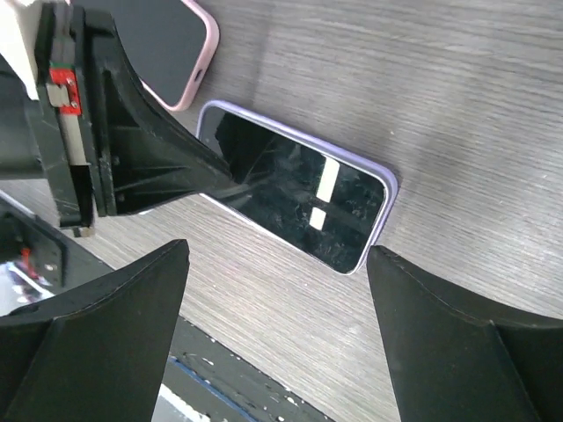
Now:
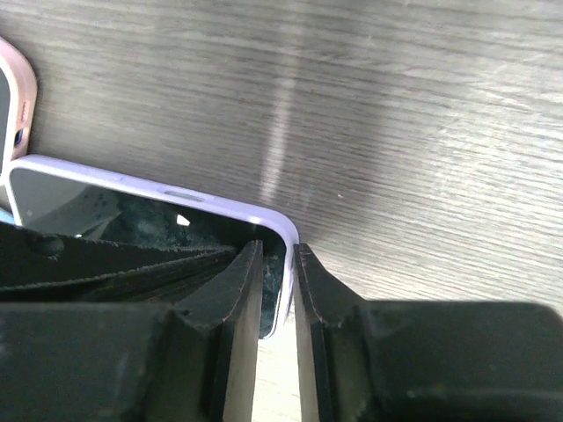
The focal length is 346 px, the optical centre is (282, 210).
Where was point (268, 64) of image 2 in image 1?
[361, 42]
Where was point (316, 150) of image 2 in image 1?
[381, 99]
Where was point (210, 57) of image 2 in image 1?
[326, 36]
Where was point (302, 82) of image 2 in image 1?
[379, 53]
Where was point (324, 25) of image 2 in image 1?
[398, 20]
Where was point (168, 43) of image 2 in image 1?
[303, 27]
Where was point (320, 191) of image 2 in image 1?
[379, 128]
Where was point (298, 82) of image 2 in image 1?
[377, 53]
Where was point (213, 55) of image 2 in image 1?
[328, 35]
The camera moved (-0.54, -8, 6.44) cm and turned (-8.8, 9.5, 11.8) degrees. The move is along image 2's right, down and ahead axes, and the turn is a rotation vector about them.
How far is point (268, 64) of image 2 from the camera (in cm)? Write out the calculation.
In image 1: (361, 42)
Lens distortion: small
With the camera's turn undone = (361, 42) rotated by (8.8, -9.5, -11.8) degrees = (263, -34)
Parallax in y = -34 − 64 = -98 px
Pixels from centre = -34 − 210 = -244 px
Depth = (focal length × move down − pixels from centre × move ahead) / parallax = (346 × (-8) − (-244) × 6.44) / (-98) = (-2768 − (-1571.36)) / (-98) = -1196.64 / (-98) = 12.2 cm
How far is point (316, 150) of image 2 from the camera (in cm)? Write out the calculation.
In image 1: (381, 99)
Lens distortion: small
With the camera's turn undone = (381, 99) rotated by (8.8, -9.5, -11.8) degrees = (295, 28)
Parallax in y = 28 − 150 = -122 px
Pixels from centre = 28 − 210 = -182 px
Depth = (focal length × move down − pixels from centre × move ahead) / parallax = (346 × (-8) − (-182) × 6.44) / (-122) = (-2768 − (-1172.08)) / (-122) = -1595.92 / (-122) = 13.1 cm
